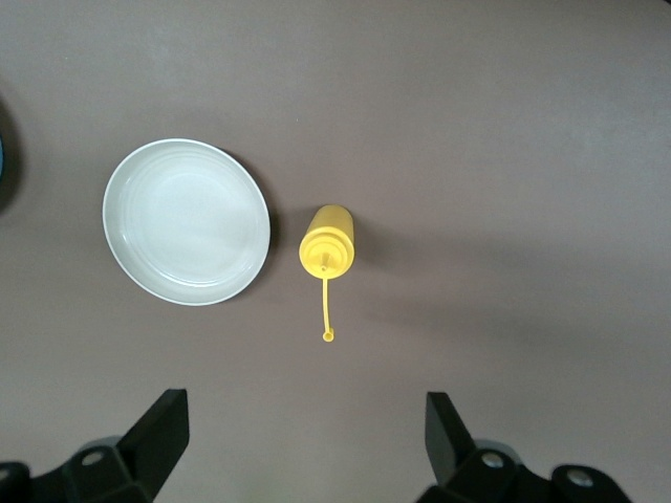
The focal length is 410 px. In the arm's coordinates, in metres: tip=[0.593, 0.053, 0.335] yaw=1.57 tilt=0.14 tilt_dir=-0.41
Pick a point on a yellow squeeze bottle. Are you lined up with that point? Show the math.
Yellow squeeze bottle: at (327, 245)
Spot straight below the gripper: (335, 271)
Error right in the image ≈ -0.007 m
Error up in the image ≈ 0.022 m
Image right, in the arm's axes = (cos(yaw), sin(yaw)) = (cos(1.57), sin(1.57)) = (0.001, 1.000)
Image up, in the arm's axes = (-sin(yaw), cos(yaw)) = (-1.000, 0.001)
Move = error right × image right + error up × image up = -0.007 × (0.001, 1.000) + 0.022 × (-1.000, 0.001) = (-0.022, -0.007) m
New position = tip + move = (0.593, 0.053) + (-0.022, -0.007) = (0.571, 0.046) m
Distance to move = √((-0.022)² + (-0.007)²) = 0.023 m
Lined up (within 0.02 m)? 0.023 ≥ 0.02, so no
